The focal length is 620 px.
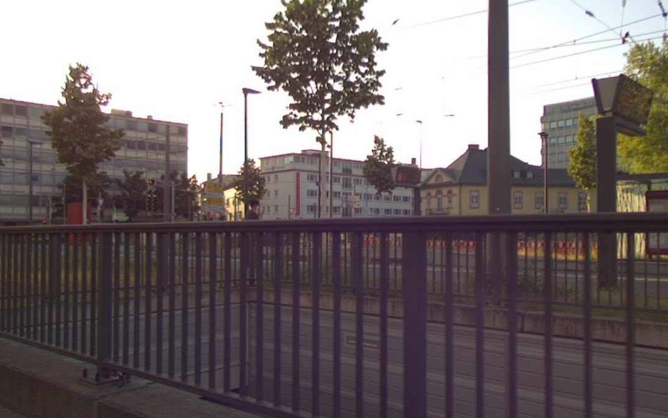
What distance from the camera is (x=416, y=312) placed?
845cm

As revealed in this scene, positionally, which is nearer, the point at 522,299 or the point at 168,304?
the point at 522,299

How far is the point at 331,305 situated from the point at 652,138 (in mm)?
52959

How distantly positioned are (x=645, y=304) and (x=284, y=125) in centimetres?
684

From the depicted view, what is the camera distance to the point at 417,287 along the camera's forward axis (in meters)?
9.83

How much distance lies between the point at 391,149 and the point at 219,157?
1423 inches

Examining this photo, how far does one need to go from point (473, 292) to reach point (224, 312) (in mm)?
4211

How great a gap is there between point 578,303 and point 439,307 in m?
1.79

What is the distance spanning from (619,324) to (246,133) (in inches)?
441

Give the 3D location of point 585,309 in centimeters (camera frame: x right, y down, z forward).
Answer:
(312, 122, 762)

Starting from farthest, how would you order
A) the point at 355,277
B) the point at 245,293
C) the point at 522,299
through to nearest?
the point at 245,293
the point at 355,277
the point at 522,299

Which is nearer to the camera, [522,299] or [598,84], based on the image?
[522,299]

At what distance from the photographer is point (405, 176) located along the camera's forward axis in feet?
84.7

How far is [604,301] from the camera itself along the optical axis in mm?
8465

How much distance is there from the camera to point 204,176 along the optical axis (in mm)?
59590

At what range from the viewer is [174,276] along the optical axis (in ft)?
49.0

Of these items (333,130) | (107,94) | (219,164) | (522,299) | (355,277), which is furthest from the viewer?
(219,164)

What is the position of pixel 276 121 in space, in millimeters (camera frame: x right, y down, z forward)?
(-1099, -1617, 11822)

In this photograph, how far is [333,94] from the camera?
11.8m

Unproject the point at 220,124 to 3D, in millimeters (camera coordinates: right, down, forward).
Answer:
(-11576, -8388, 63037)

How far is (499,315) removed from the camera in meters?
7.65

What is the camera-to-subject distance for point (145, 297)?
11.5m
